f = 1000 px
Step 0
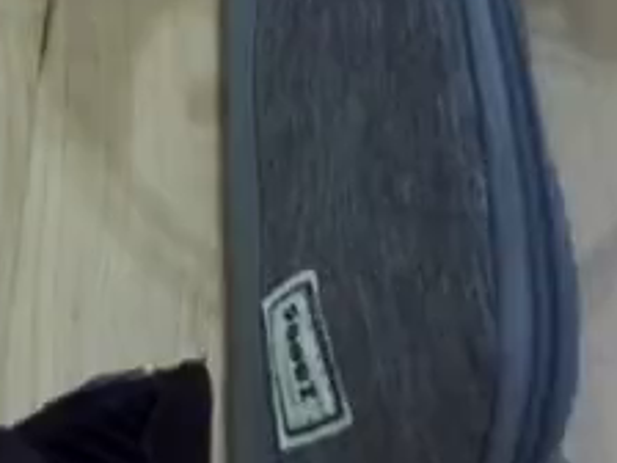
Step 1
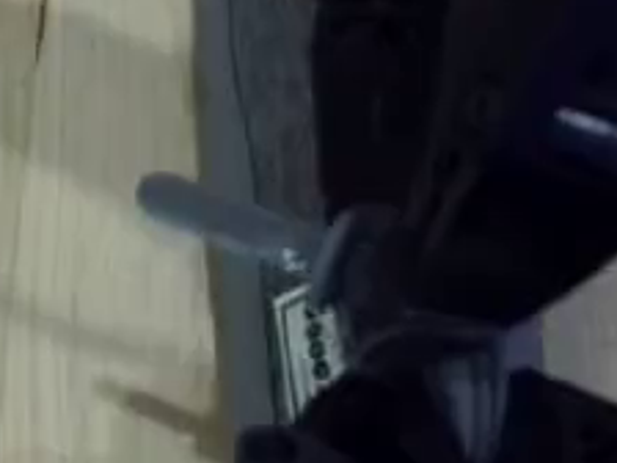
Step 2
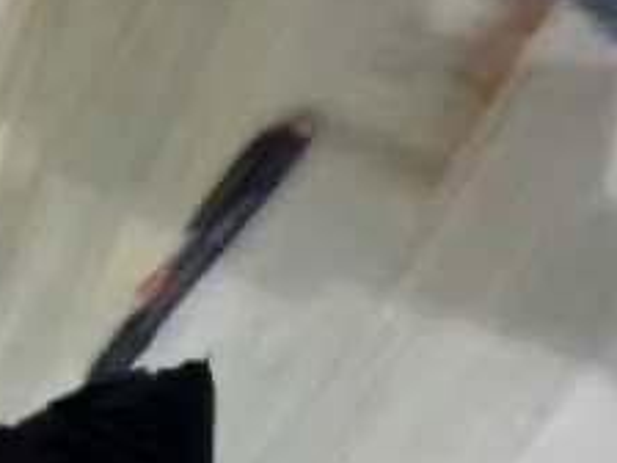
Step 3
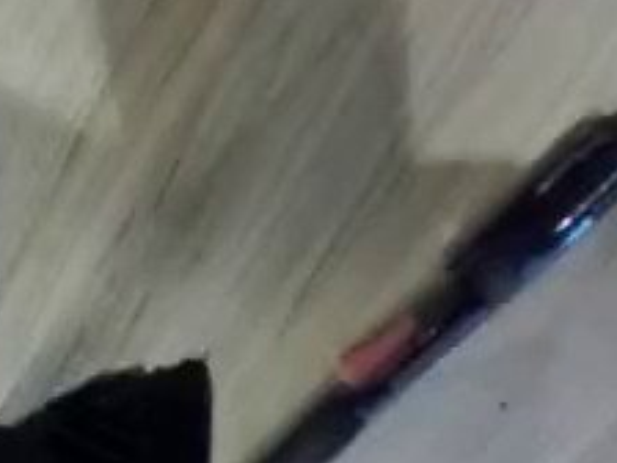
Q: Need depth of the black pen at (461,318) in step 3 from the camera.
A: ~0.232m
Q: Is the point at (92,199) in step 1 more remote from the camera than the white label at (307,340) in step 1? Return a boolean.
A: true
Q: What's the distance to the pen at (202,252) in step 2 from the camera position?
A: ~0.356m
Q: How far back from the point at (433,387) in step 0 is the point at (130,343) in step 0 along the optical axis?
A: ~0.074m
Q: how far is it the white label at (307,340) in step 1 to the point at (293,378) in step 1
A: ~0.009m
